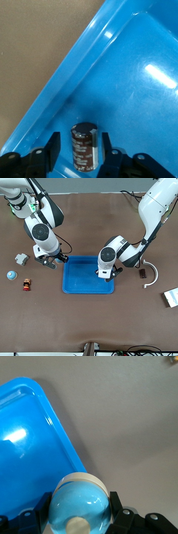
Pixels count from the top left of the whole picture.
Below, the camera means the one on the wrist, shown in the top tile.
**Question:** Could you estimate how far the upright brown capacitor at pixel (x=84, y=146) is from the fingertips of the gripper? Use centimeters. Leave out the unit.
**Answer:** 2.0

